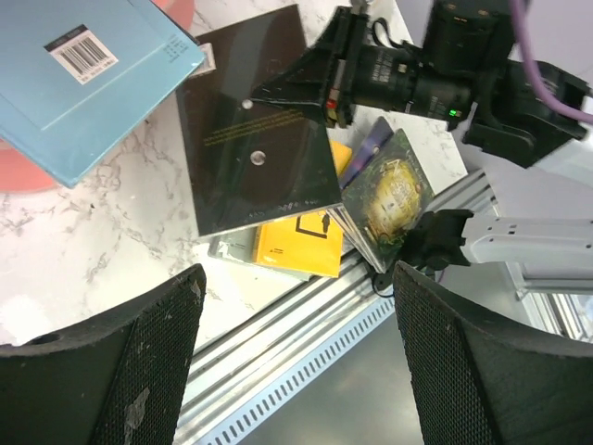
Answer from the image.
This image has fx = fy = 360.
- To push the pale blue book at (89, 65) toward the gripper, which side of it should your hand go on, right or left, as seen from the camera?
- left
- Hit the pale blue book at (89, 65) sideways toward the farthest side edge of the frame. Which way is that, left or right?
- right
